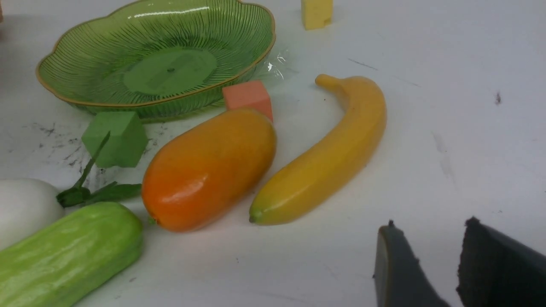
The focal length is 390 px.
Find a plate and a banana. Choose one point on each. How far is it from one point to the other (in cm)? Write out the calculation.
Plate: pixel (107, 91), depth ≈ 41.4 cm
Banana: pixel (328, 158), depth ≈ 27.5 cm
Difference across the image ≈ 23.1 cm
Depth difference = 41.4 - 27.5 = 13.9 cm
Straight-line distance = √(difference across the image² + depth difference²) = √(23.1² + 13.9²) = 27.0 cm
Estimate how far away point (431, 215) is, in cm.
26.5
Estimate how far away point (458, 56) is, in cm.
41.3
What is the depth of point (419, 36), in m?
0.454
